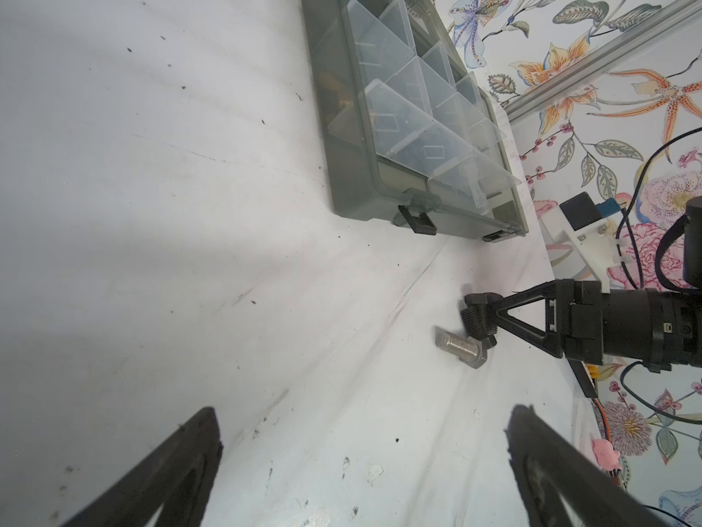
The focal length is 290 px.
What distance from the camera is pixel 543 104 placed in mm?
689

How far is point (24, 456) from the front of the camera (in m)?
0.098

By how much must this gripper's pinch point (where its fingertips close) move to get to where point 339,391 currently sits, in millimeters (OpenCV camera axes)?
(-11, 23, 84)

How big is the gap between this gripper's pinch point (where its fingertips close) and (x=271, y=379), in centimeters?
7.5

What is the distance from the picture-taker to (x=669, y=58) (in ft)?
1.769

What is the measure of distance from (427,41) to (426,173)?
0.135 meters

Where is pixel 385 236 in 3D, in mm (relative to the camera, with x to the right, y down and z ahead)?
(29, -21, 247)

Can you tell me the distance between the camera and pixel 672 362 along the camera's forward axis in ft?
0.721

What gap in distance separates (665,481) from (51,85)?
0.930 meters

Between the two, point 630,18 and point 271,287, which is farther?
point 630,18

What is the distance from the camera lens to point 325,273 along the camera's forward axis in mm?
195

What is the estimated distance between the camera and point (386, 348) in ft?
0.705

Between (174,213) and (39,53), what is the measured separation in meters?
0.075

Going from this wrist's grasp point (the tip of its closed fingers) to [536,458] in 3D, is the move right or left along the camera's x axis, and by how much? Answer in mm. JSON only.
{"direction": "right", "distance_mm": 46}

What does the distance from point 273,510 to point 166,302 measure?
101mm

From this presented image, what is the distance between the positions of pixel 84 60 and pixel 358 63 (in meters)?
0.142

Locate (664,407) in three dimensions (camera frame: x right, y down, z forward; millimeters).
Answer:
(593, 255, 531)

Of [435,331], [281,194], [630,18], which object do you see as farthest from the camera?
[630,18]

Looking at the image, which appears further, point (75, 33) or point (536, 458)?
point (75, 33)

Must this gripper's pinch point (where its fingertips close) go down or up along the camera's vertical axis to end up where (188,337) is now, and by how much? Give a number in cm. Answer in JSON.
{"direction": "up", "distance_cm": 1.8}

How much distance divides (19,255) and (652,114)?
2.936 ft

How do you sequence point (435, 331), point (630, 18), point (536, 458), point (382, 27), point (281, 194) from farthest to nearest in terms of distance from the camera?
point (630, 18)
point (435, 331)
point (382, 27)
point (281, 194)
point (536, 458)

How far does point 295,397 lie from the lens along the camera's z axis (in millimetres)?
161

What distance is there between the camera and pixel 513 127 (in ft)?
2.458

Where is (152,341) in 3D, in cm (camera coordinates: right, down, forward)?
(-8.1, 3.0, 12.6)

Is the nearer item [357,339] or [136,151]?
[136,151]

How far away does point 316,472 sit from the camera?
158mm
